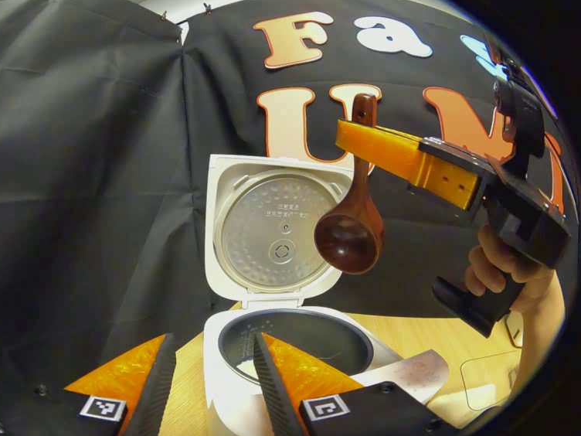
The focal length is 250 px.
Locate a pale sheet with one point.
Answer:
(409, 369)

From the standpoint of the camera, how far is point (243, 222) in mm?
337

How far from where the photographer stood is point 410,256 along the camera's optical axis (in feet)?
1.85

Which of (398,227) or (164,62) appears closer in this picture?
(398,227)

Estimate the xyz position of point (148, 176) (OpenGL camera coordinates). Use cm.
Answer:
(-37.8, 13.6, -58.5)

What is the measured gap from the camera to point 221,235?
32.4 centimetres

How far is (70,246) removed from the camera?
0.37m

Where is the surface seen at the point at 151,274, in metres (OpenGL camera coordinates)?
(-0.360, -0.174, -0.563)

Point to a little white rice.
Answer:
[246, 368]

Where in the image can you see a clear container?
(490, 386)

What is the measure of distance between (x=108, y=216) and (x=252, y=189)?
1.325 ft

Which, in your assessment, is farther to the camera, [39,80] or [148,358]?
[39,80]

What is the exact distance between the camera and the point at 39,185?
29.8 centimetres

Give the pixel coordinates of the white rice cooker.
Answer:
(228, 412)

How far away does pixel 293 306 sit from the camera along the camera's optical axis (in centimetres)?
39.7

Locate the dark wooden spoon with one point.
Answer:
(351, 238)

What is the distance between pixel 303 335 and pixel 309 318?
0.04 m

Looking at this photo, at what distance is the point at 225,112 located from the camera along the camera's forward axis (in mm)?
725

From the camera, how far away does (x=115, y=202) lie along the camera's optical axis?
1.613 ft

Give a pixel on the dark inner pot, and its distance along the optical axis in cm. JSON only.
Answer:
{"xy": [327, 338], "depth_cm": 34.7}

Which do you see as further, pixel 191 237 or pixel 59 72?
pixel 191 237

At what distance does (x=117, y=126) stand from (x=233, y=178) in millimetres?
454

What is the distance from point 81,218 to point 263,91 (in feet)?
2.02
